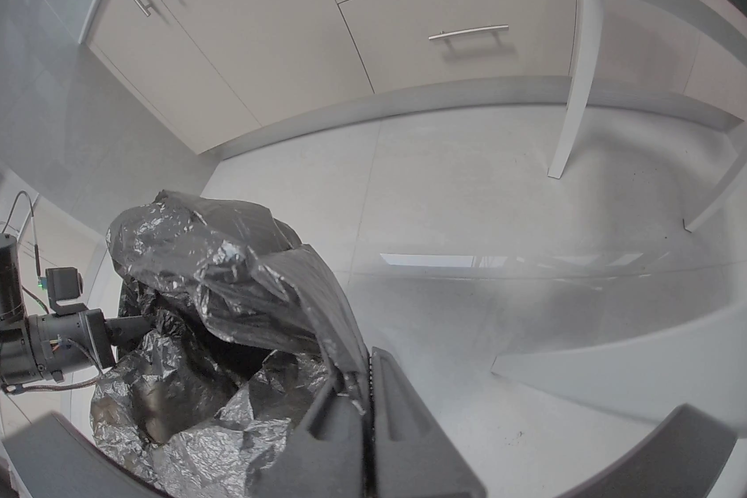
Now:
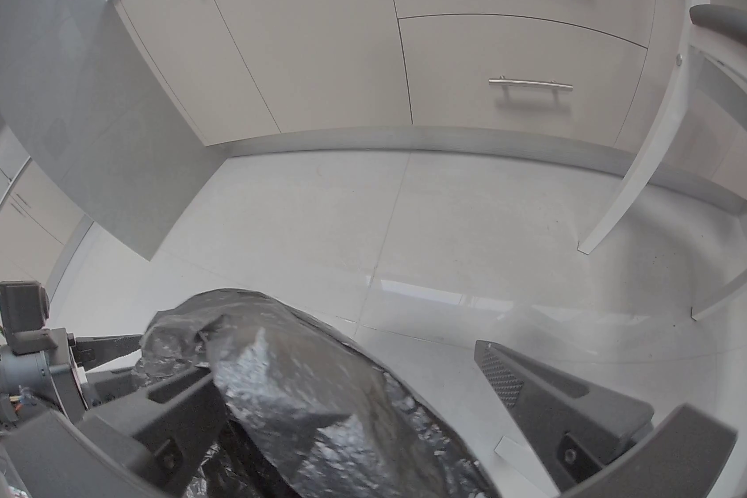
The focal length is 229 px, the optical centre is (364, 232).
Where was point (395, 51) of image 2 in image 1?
[342, 32]
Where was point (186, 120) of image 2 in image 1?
[175, 134]
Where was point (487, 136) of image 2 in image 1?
[447, 91]
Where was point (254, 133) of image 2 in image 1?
[238, 132]
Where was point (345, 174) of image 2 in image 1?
[325, 152]
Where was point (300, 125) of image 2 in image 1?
[277, 116]
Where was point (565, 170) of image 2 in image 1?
[530, 108]
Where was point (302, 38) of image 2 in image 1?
[261, 39]
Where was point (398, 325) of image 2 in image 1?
[385, 268]
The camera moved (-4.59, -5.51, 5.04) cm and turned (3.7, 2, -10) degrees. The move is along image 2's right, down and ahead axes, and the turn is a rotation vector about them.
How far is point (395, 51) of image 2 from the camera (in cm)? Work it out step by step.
Same point in image 1: (342, 32)
Lens distortion: too large to triangulate
Depth by eye ≈ 35.5 cm
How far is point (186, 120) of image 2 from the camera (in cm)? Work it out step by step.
Same point in image 1: (175, 134)
Lens distortion: too large to triangulate
Depth by eye ≈ 65.0 cm
